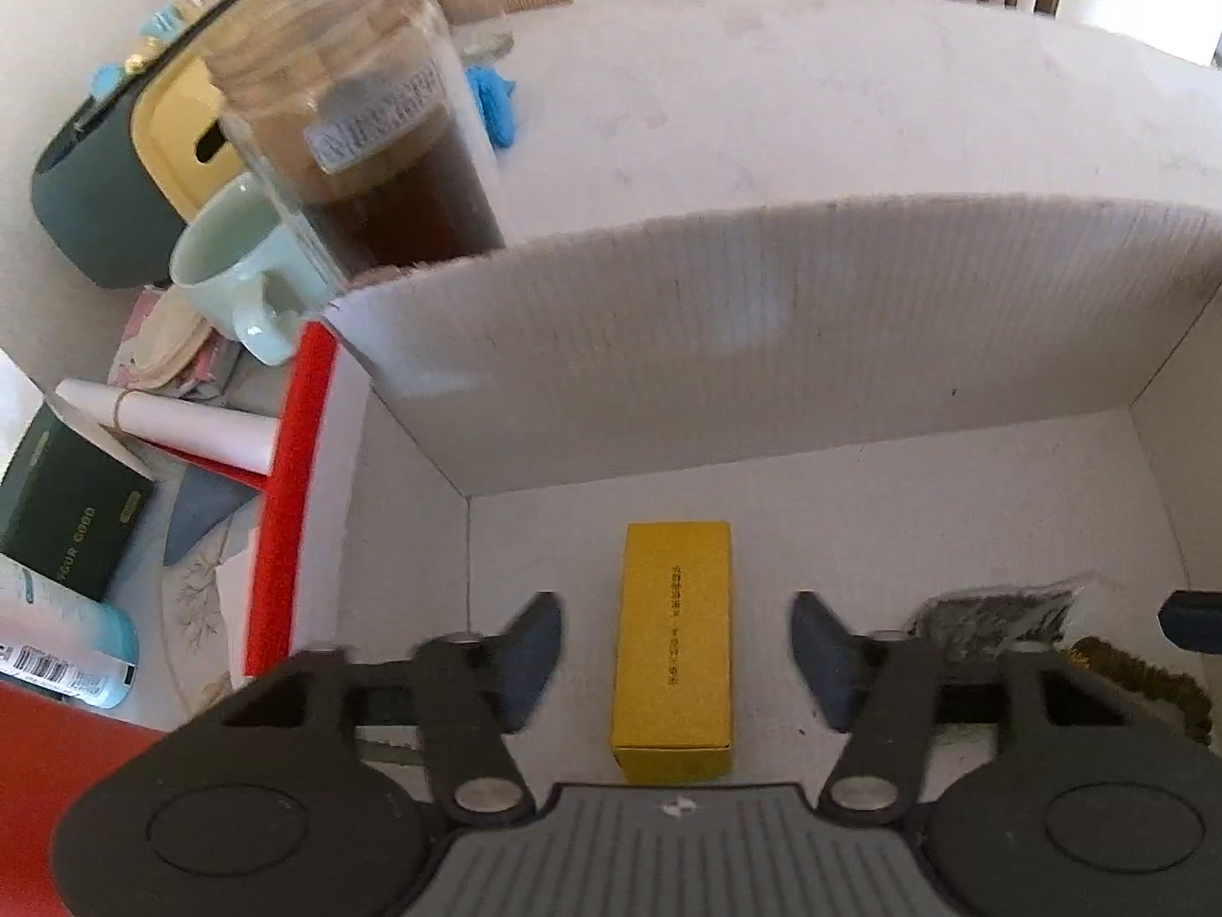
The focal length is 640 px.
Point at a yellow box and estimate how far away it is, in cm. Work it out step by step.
Pixel: (676, 645)
Endpoints: (615, 652), (732, 651)
Size in the image = √((732 - 615)² + (652 - 651)²) = 117 px
Real size ≈ 3.1 cm
Distance from the camera = focal length × real size / size in the image = 640 × 3.1 / 117 = 17.0 cm
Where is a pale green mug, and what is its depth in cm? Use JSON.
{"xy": [240, 269], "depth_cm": 21.4}
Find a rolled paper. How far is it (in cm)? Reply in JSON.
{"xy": [163, 423], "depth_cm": 25.0}
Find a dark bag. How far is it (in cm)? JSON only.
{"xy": [992, 620], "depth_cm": 16.8}
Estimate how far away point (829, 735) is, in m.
0.183
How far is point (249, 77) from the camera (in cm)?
10.5
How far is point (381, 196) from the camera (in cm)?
14.2
